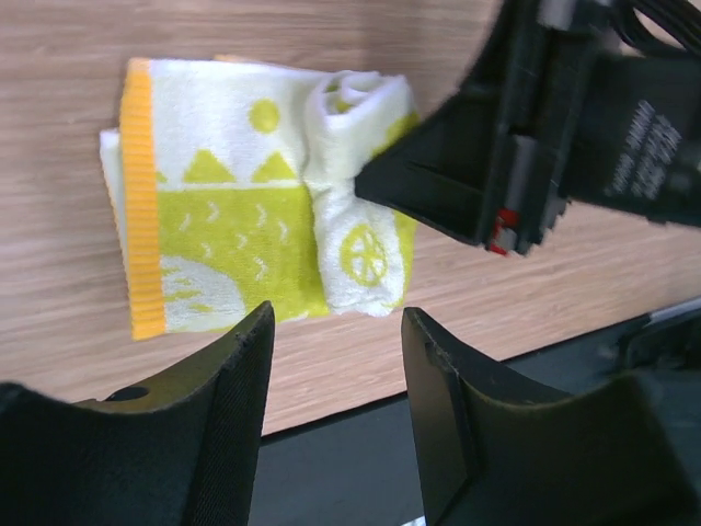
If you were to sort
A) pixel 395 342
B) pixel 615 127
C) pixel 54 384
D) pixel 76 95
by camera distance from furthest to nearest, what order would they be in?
1. pixel 395 342
2. pixel 54 384
3. pixel 76 95
4. pixel 615 127

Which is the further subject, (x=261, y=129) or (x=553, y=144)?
(x=261, y=129)

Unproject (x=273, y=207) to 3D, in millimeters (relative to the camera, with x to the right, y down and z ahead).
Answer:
(-41, -30, 223)

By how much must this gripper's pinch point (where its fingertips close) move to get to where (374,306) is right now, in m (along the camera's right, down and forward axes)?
(0.016, 0.004, 0.086)

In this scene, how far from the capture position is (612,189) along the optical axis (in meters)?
0.151

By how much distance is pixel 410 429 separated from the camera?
0.305m

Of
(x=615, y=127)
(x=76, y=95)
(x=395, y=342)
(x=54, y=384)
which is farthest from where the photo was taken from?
(x=395, y=342)

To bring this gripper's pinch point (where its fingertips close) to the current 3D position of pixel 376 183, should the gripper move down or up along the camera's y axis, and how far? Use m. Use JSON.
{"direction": "up", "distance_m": 0.059}

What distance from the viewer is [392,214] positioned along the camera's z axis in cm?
23.3

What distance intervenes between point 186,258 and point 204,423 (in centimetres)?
14.8

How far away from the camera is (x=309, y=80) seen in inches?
8.74

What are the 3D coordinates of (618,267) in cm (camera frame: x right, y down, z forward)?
(22.6, 0.2, 36.1)

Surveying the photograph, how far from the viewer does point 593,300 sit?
357 millimetres

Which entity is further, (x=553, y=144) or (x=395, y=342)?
(x=395, y=342)

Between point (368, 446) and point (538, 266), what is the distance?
0.595ft

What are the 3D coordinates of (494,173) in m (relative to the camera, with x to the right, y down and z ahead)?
(0.055, -0.035, 0.165)

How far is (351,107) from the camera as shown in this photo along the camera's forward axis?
0.200m

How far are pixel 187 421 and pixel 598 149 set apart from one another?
0.152m

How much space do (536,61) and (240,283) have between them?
0.528ft

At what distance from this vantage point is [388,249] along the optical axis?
23.3cm

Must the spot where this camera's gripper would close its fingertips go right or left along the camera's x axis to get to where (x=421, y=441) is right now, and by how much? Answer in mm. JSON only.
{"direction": "right", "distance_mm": 22}

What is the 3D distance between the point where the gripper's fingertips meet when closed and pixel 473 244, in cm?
7.1

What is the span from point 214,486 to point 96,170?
0.581 ft

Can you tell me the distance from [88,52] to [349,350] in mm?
208

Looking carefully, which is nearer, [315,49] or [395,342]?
[315,49]

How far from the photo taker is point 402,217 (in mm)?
236

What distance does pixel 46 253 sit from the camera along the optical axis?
0.655 feet
